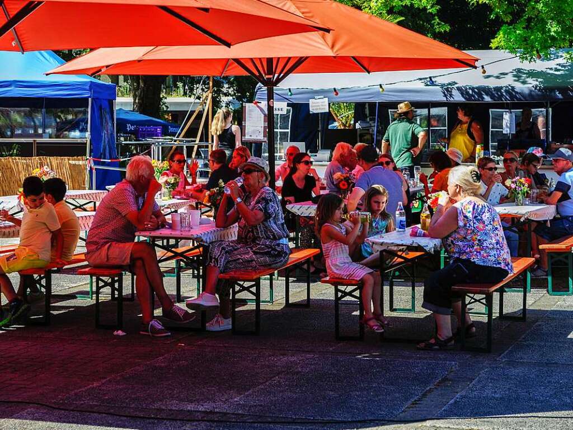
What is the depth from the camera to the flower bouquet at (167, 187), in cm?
1248.4
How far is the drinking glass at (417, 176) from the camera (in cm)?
1433.6
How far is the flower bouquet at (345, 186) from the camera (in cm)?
1139.1
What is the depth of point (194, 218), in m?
9.148
